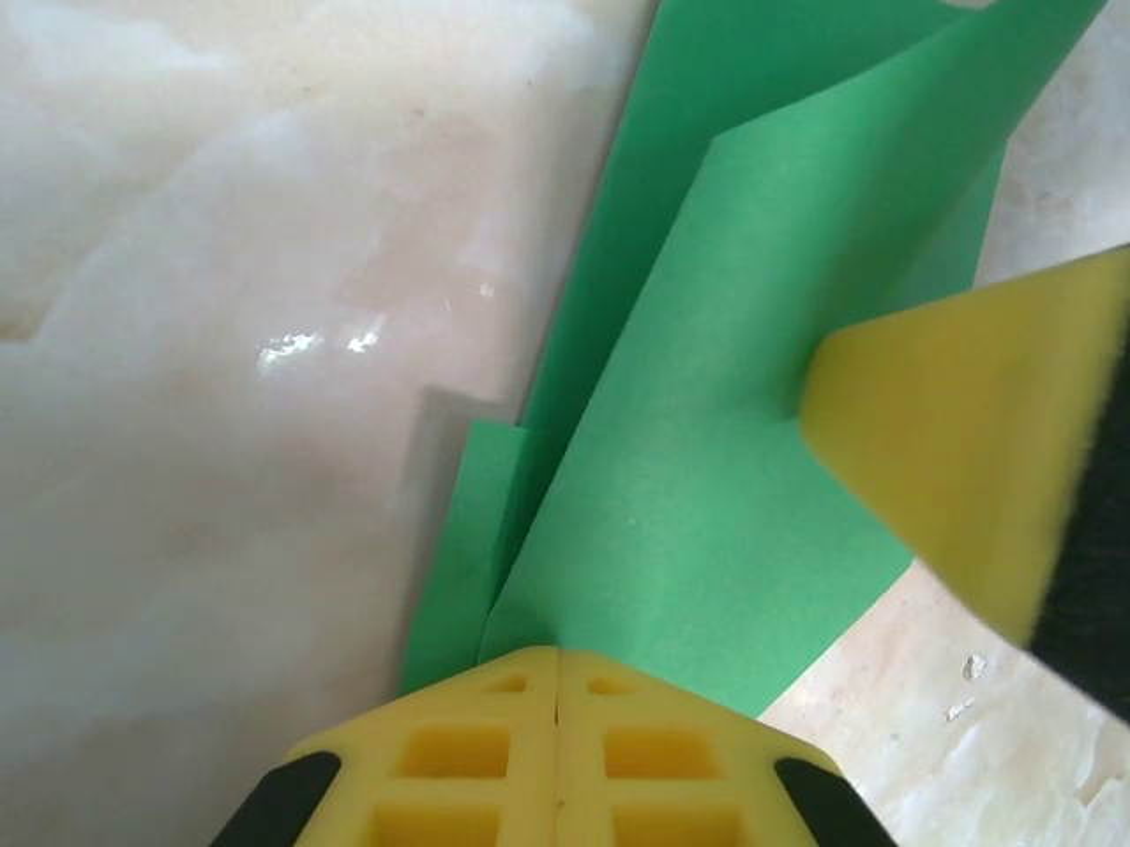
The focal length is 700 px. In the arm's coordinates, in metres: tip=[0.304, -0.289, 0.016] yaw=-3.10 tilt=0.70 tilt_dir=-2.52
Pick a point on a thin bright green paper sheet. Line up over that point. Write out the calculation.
Thin bright green paper sheet: at (693, 551)
Spot straight below the gripper: (549, 676)
Offset right in the picture ≈ 0.021 m
Offset up in the picture ≈ 0.016 m
Picture right, in the arm's axes = (cos(yaw), sin(yaw)) = (cos(-3.10), sin(-3.10)) = (-0.999, -0.042)
Picture up, in the arm's axes = (-sin(yaw), cos(yaw)) = (0.042, -0.999)
Move = offset right · picture right + offset up · picture up = 0.021 · (-0.999, -0.042) + 0.016 · (0.042, -0.999) = (-0.020, -0.017) m
Goal = tip + move = (0.304, -0.289) + (-0.020, -0.017) = (0.284, -0.306) m
Distance to move = √((-0.020)² + (-0.017)²) = 0.026 m
Lined up already (within 0.02 m)? 0.026 ≥ 0.02, so no
